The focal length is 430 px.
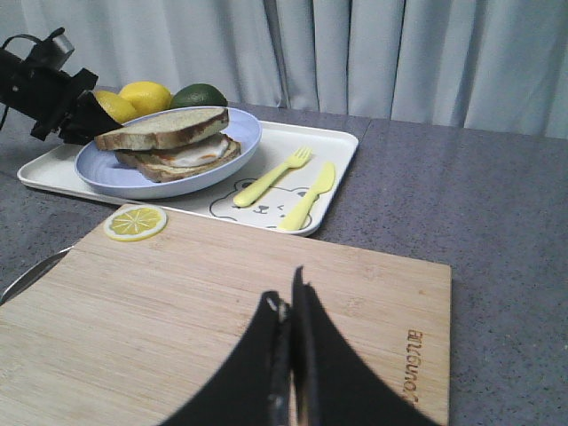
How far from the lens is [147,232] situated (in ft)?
1.359

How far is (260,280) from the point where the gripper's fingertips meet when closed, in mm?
249

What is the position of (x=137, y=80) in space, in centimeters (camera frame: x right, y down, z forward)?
(-28.6, -23.5, 83.0)

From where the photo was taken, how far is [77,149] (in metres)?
0.599

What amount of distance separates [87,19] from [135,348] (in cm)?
69.9

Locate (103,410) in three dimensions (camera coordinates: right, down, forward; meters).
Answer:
(-0.113, 0.126, 0.268)

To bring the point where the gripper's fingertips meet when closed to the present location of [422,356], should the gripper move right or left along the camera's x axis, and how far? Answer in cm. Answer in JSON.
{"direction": "right", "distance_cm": 9.1}

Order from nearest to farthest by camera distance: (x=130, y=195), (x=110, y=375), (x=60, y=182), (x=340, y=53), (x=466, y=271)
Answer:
(x=110, y=375), (x=466, y=271), (x=130, y=195), (x=60, y=182), (x=340, y=53)

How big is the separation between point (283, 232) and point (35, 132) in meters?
0.338

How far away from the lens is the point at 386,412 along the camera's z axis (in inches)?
2.50

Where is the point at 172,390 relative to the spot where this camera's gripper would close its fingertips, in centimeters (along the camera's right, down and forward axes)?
(-7.4, 8.7, 16.2)

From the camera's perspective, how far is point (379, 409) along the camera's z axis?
0.211 feet

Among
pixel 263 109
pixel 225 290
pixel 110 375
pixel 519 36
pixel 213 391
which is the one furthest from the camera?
pixel 263 109

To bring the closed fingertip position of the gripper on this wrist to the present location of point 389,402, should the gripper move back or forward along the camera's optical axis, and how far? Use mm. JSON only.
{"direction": "back", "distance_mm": 51}

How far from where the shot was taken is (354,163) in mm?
574

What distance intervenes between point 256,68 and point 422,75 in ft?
0.888

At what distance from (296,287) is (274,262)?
0.899ft

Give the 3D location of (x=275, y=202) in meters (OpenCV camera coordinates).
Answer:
(-0.013, -0.001, 0.486)

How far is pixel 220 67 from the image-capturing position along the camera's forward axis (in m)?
0.760

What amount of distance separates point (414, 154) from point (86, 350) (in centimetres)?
46.0

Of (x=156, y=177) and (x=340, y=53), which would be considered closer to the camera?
(x=156, y=177)

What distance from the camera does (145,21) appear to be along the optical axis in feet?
2.502

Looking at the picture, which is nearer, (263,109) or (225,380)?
(225,380)

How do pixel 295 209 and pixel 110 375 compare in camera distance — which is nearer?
pixel 110 375

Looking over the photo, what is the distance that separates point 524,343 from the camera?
1.073 ft

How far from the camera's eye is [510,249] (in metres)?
0.420

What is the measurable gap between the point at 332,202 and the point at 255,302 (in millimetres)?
186
